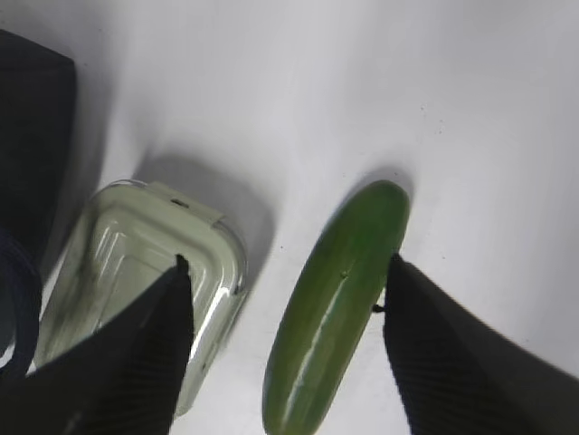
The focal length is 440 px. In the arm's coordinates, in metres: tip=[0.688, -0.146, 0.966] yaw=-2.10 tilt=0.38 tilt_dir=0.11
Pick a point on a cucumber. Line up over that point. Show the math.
Cucumber: pixel (339, 300)
Spot straight below the gripper: (339, 215)
Gap right in the image ≈ 0.002 m
Gap up in the image ≈ -0.046 m
Image right, in the arm's axes = (cos(yaw), sin(yaw)) = (cos(-2.10), sin(-2.10)) = (-0.505, -0.863)
Image up, in the arm's axes = (-sin(yaw), cos(yaw)) = (0.863, -0.505)
Move = gap right × image right + gap up × image up = 0.002 × (-0.505, -0.863) + (-0.046) × (0.863, -0.505) = (-0.041, 0.022) m
New position = tip + move = (0.688, -0.146) + (-0.041, 0.022) = (0.647, -0.124) m
Length of the move = √((-0.041)² + 0.022²) = 0.047 m
Already lined up (within 0.02 m)? 0.047 ≥ 0.02, so no
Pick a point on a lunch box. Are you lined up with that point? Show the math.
Lunch box: pixel (118, 282)
Spot straight below the gripper: (339, 215)
Gap right in the image ≈ -0.124 m
Gap up in the image ≈ -0.038 m
Image right, in the arm's axes = (cos(yaw), sin(yaw)) = (cos(-2.10), sin(-2.10)) = (-0.505, -0.863)
Image up, in the arm's axes = (-sin(yaw), cos(yaw)) = (0.863, -0.505)
Move = gap right × image right + gap up × image up = -0.124 × (-0.505, -0.863) + (-0.038) × (0.863, -0.505) = (0.030, 0.126) m
New position = tip + move = (0.688, -0.146) + (0.030, 0.126) = (0.718, -0.020) m
Length of the move = √(0.030² + 0.126²) = 0.130 m
Lined up (within 0.02 m)? 0.130 ≥ 0.02, so no
